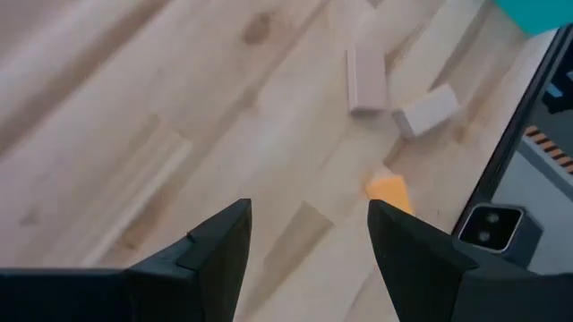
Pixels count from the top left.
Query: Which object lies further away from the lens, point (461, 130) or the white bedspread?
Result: No white bedspread visible
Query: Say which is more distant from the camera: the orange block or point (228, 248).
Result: The orange block
